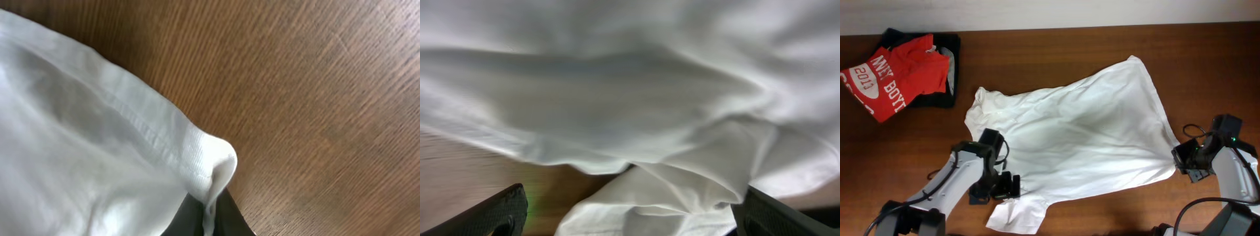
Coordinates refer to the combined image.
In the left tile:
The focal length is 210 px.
Operator: What margin of depth does the spot at pixel (80,111) have over the spot at pixel (126,48), in cm? Reply in plain English.
Robot: The gap is 2.1 centimeters.
Operator: The spot at pixel (351,131) and the shirt located at (79,144): which one is nearer to the camera? Reply in plain English.
Robot: The spot at pixel (351,131), it seems.
Operator: Would you say the spot at pixel (109,66) or the spot at pixel (80,185) is farther from the camera? Reply in plain English.
Robot: The spot at pixel (80,185) is the farther one.
Operator: Distance from the spot at pixel (110,187) to the shirt located at (79,144), in cm? Reply in plain English.
Robot: Roughly 4.2 centimeters.
Operator: How far away from the viewer does the spot at pixel (10,132) sit, in cm? Reply in plain English.
Robot: Approximately 16.1 centimeters.
Operator: Guess how far the spot at pixel (110,187) is from the lens. In cm, please. Reply in plain English.
Robot: Looks like 16.9 centimeters.
